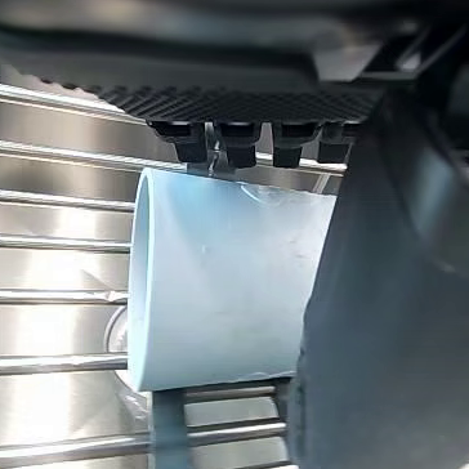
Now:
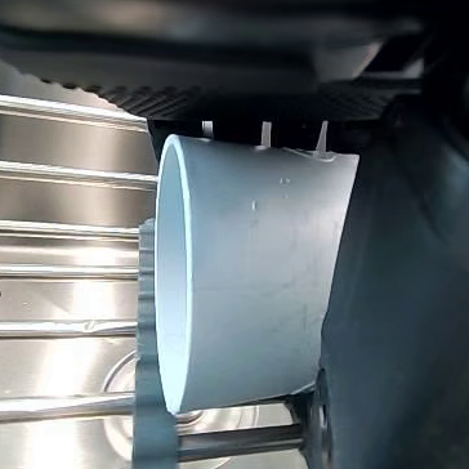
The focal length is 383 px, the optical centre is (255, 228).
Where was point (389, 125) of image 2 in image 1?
on the gripper
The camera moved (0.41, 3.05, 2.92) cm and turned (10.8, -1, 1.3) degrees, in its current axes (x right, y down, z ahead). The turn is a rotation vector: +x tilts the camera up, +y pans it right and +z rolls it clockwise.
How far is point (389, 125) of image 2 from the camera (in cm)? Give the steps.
Same point in image 1: it moves with the camera, so can't triangulate
Depth ≈ 5.3 cm
